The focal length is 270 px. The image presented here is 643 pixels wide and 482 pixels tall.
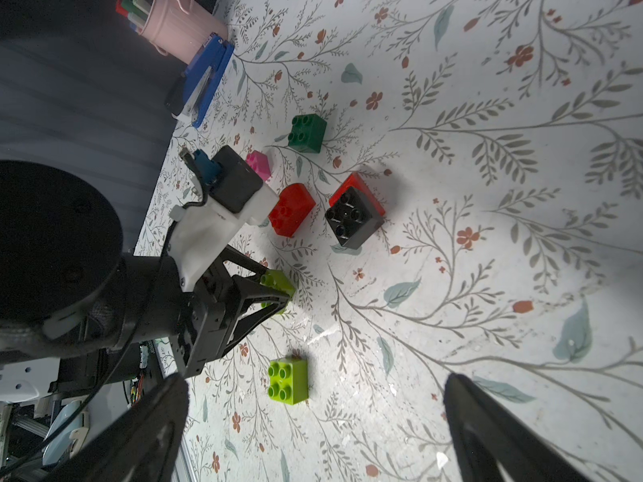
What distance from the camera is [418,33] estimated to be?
227mm

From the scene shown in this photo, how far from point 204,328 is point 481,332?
180 millimetres

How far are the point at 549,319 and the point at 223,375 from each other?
0.335 m

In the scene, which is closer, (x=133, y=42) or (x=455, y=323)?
(x=455, y=323)

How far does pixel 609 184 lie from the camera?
0.141 meters

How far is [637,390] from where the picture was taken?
0.127 m

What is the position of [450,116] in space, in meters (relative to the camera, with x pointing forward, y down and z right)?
(0.200, -0.086, 0.096)

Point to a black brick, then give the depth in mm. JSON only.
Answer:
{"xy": [352, 220], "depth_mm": 199}

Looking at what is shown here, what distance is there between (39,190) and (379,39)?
0.274m

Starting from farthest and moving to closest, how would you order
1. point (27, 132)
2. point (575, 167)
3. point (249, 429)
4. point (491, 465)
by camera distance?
point (27, 132) > point (249, 429) > point (575, 167) > point (491, 465)

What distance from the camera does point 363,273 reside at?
0.230 metres

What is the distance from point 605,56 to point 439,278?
0.147m

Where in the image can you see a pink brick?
(259, 164)

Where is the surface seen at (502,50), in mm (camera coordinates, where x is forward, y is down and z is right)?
(183, -121, 123)

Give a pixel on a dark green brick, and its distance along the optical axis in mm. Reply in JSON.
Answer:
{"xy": [306, 132], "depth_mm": 274}

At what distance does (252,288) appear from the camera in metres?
0.215

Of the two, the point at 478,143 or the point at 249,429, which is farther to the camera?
the point at 249,429

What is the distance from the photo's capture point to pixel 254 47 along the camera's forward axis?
409 millimetres

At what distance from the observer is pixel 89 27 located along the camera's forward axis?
476 millimetres

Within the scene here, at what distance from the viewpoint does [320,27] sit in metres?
0.312
